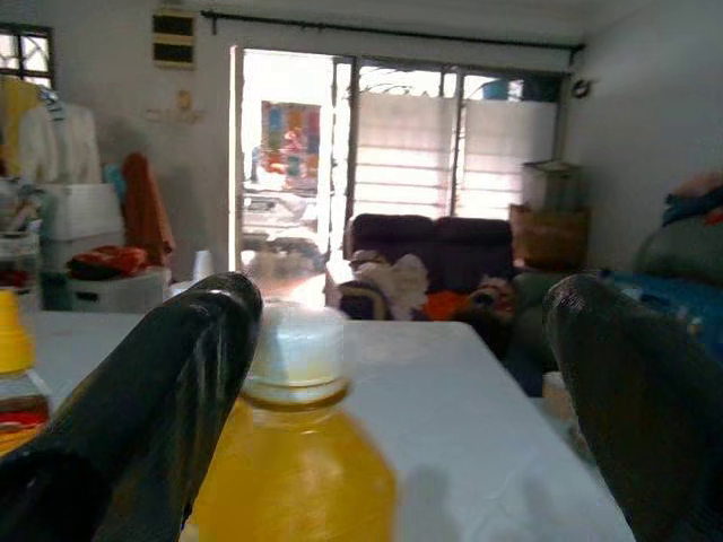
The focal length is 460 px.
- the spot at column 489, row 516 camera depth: 34.2 cm
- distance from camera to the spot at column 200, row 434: 7.0 cm
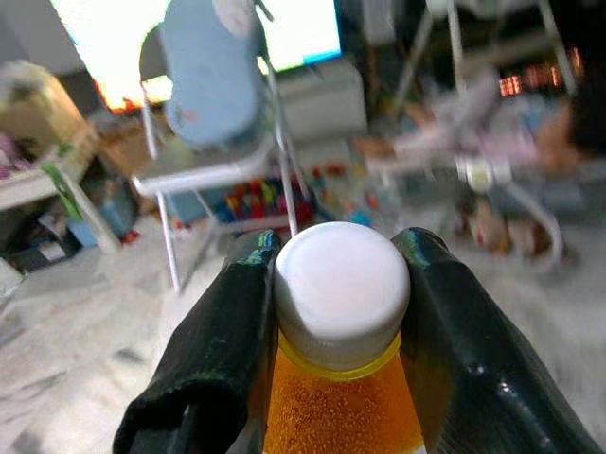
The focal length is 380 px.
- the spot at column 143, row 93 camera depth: 117.0 cm
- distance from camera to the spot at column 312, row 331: 6.9 cm
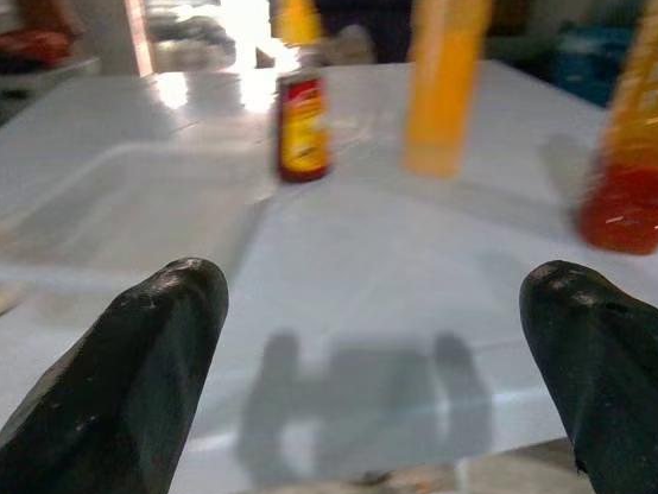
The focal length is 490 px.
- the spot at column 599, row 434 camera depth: 7.3 cm
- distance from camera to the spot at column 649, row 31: 27.9 cm
